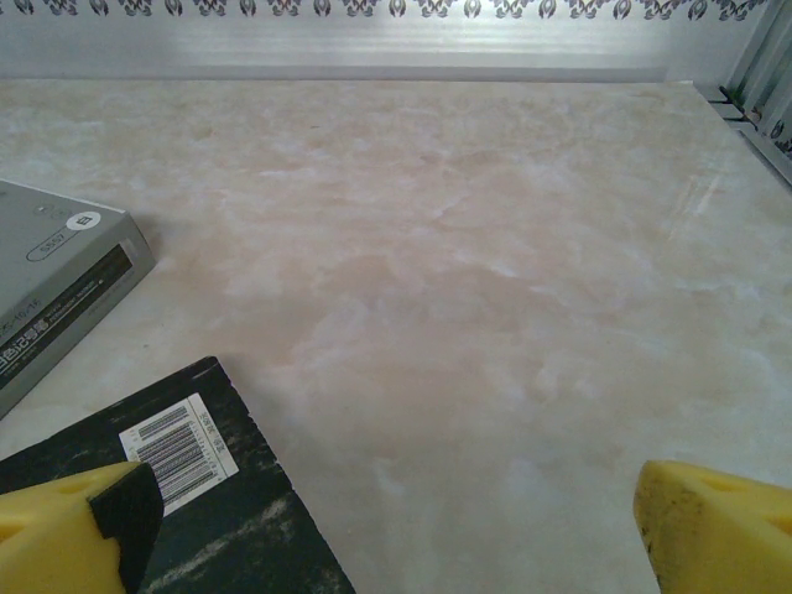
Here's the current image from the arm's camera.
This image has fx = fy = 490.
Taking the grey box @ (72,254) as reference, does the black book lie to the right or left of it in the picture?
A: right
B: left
A
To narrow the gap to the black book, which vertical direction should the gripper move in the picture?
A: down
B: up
A
